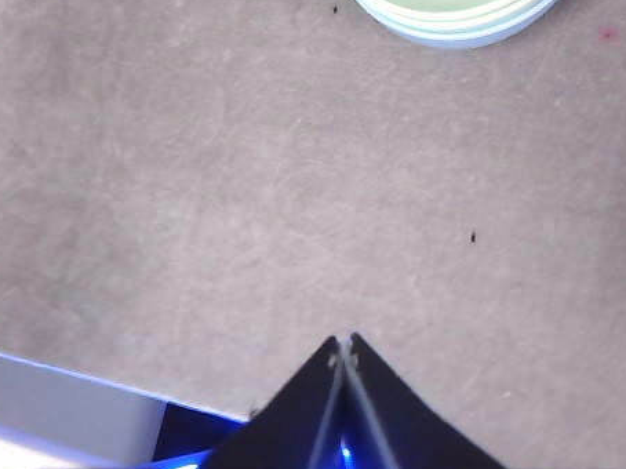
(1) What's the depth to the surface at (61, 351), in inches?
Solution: 16.3in
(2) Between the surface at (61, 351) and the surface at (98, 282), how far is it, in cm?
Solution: 5.1cm
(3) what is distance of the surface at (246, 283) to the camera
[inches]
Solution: 15.1in
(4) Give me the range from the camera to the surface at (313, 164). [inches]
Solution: 15.0in
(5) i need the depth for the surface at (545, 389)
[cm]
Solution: 32.7cm
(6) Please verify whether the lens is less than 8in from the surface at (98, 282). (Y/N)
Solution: N
